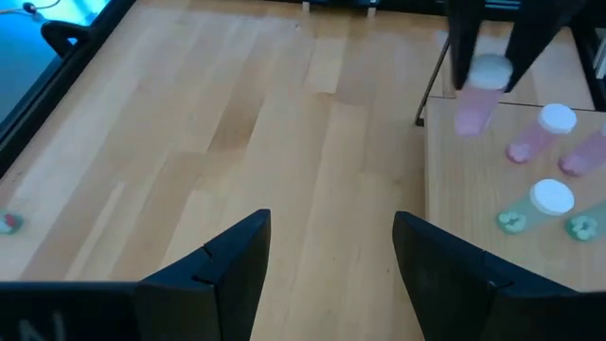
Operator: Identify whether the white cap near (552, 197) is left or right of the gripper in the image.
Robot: right
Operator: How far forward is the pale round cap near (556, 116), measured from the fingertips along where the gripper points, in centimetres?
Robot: 15.7 cm ahead.
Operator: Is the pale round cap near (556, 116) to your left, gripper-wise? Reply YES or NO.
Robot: NO.
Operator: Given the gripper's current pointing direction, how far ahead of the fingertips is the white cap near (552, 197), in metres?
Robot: Estimated 0.106 m.
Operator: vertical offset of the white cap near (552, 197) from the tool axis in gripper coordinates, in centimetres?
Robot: Move the gripper 3.7 cm down.
